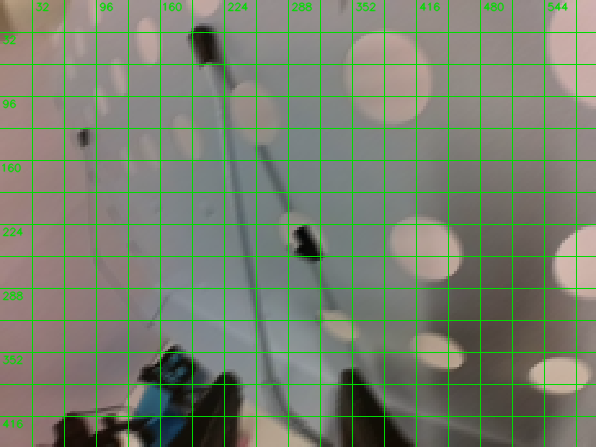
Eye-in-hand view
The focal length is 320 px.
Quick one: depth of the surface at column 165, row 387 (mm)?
approx. 539 mm
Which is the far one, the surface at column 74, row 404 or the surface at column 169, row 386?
the surface at column 74, row 404
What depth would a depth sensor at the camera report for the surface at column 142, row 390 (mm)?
approx. 759 mm
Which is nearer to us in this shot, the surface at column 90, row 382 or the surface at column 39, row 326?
the surface at column 39, row 326
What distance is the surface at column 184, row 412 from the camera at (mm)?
approx. 625 mm
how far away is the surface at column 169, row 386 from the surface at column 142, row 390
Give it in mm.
approx. 349 mm
